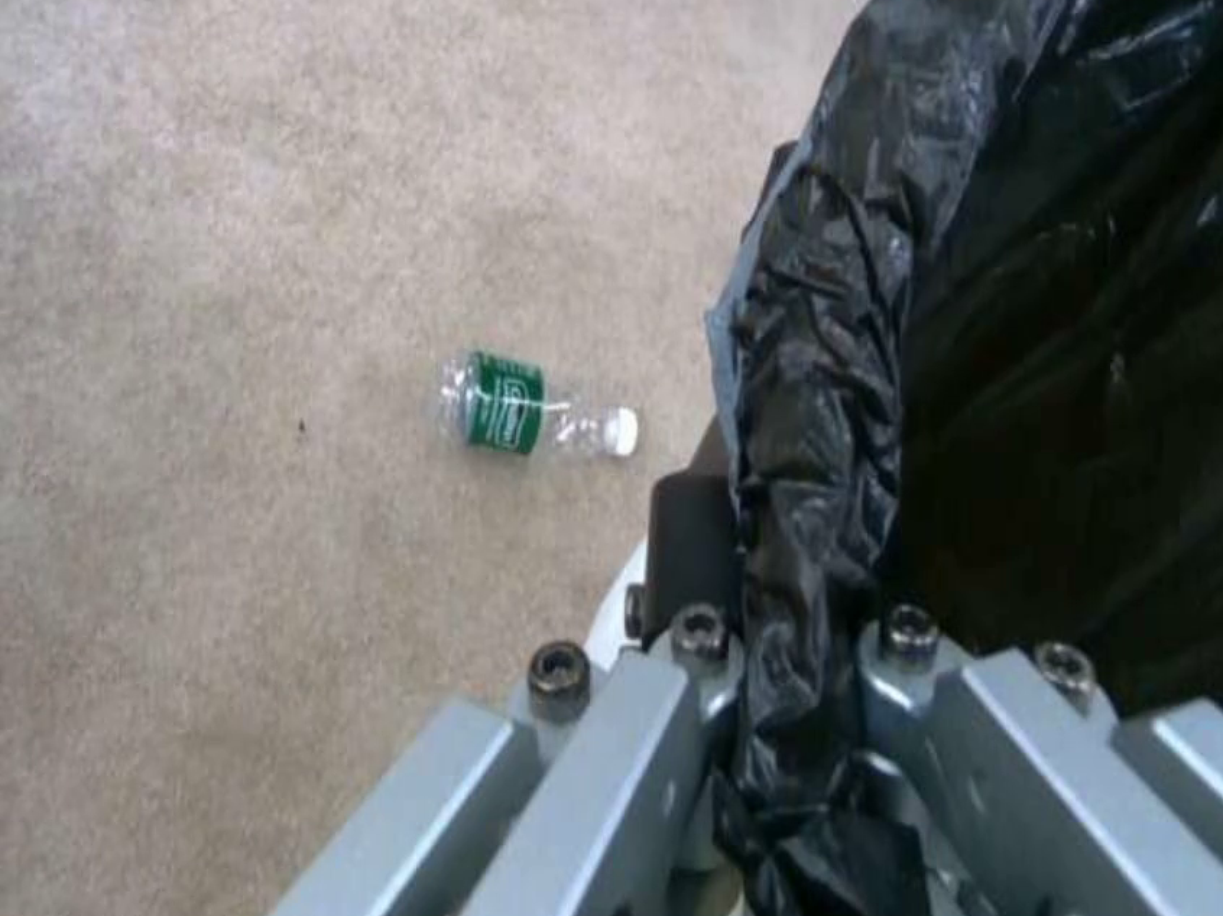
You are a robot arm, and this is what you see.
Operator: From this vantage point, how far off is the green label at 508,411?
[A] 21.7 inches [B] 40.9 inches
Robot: [A]
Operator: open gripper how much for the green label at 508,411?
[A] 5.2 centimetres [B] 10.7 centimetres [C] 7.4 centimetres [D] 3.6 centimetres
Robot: [A]
